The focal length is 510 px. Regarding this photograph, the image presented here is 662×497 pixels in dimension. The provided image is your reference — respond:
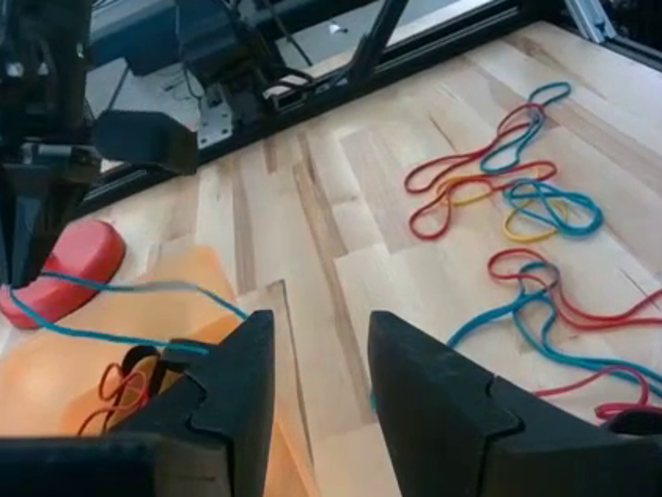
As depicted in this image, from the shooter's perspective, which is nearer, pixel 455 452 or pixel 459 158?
pixel 455 452

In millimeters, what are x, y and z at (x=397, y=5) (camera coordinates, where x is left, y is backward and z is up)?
(-75, -597, 282)

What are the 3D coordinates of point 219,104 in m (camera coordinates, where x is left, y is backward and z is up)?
(0.153, -0.678, 0.196)

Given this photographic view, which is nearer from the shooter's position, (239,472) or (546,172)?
(239,472)

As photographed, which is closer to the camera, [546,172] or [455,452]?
[455,452]

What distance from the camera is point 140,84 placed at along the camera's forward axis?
3.441m

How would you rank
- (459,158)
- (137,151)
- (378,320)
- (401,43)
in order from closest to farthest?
(378,320)
(137,151)
(459,158)
(401,43)

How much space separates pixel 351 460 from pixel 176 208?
0.388m

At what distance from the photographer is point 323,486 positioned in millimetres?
281

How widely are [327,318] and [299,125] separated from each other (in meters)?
0.330

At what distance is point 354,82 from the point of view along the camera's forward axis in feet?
2.055

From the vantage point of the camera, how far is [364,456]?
0.288 meters

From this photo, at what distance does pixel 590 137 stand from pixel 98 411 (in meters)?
0.436

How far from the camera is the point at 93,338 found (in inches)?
17.26

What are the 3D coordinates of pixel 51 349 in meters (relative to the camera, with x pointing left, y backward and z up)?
(0.258, -0.443, -0.094)

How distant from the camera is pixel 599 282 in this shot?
325 mm

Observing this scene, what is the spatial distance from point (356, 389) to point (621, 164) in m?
0.258

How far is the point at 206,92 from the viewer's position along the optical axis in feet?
2.068

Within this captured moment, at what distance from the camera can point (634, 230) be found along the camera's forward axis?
0.346m

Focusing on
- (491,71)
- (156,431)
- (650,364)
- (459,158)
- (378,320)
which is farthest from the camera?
(491,71)

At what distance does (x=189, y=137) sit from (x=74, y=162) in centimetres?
6.3

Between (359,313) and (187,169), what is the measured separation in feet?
0.531

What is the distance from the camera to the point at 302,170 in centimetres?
54.6
